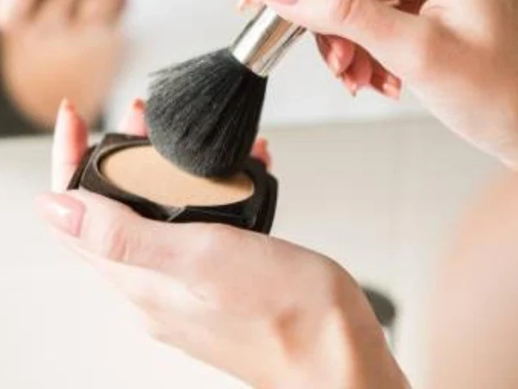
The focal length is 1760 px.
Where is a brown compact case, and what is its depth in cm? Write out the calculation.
Location: (148, 209)
Edge pixels: (78, 170), (274, 212)
Span in the image = √((274 − 78)² + (212 − 170)²) = 200 px
Real span ≈ 7.0 cm
Depth = focal length × real span / span in the image = 1760 × 7.0 / 200 = 61.6 cm
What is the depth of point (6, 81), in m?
0.789
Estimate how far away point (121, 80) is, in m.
0.800
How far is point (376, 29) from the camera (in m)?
0.603
